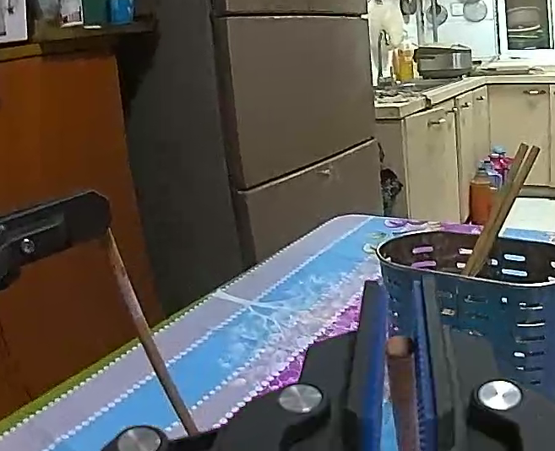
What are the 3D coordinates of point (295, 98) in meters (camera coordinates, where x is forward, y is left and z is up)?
(1.143, -0.036, 0.284)

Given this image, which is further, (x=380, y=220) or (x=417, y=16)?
(x=417, y=16)

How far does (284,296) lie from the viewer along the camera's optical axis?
65.9 cm

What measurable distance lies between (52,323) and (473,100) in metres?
2.417

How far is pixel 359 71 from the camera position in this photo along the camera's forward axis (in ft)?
4.408

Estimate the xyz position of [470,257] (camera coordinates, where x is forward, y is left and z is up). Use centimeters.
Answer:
(39.1, -15.1, -2.7)

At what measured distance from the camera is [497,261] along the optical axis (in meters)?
0.387

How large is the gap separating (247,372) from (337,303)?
15.9 cm

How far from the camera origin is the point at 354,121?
133.9cm

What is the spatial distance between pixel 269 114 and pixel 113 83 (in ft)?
1.156

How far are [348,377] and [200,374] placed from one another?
457 mm

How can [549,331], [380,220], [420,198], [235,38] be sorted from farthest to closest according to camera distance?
[420,198] → [235,38] → [380,220] → [549,331]

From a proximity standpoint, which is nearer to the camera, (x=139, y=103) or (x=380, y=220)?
(x=380, y=220)

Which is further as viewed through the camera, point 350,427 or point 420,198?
point 420,198

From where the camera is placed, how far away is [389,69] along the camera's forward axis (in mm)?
2868

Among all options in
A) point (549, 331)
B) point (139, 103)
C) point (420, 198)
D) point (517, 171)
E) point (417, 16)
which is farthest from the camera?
point (417, 16)

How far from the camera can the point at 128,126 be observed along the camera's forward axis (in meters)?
1.229

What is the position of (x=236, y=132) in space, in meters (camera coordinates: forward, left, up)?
(1.022, 0.085, 0.183)

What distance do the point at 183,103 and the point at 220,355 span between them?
2.247ft

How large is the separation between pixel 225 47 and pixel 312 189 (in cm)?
40.8

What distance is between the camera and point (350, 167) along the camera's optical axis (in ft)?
4.431

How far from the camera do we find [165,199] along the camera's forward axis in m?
1.212

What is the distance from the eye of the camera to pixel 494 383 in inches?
3.12
